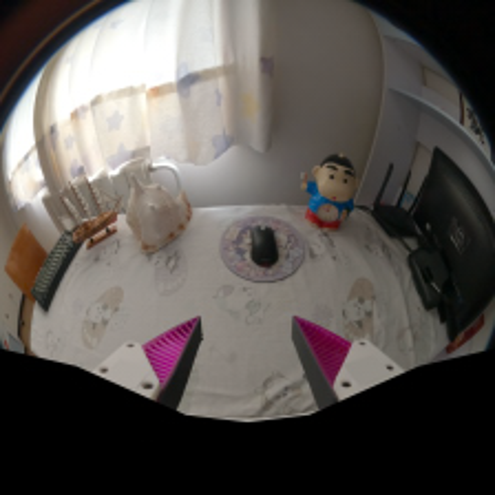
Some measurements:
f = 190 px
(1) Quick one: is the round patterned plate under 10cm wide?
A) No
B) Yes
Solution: A
